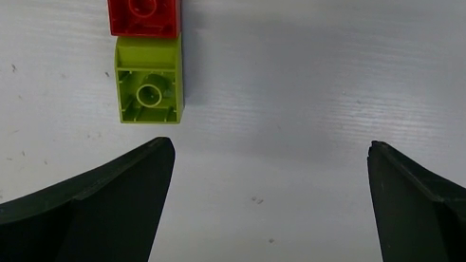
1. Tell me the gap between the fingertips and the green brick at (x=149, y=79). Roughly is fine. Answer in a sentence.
The distance separating the green brick at (x=149, y=79) from the fingertips is 0.08 m.
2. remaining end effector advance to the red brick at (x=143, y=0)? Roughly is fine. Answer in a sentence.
Counting only the direction the gripper points, the red brick at (x=143, y=0) is ahead of the jaw tips by 0.07 m.
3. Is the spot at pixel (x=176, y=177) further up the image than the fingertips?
No.
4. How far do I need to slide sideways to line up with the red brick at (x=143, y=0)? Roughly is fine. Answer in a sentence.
The left/right displacement of the red brick at (x=143, y=0) relative to the tool tip is 0.06 m left.
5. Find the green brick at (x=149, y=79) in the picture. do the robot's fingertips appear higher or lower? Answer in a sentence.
In the picture, the robot's fingertips appear lower than the green brick at (x=149, y=79).
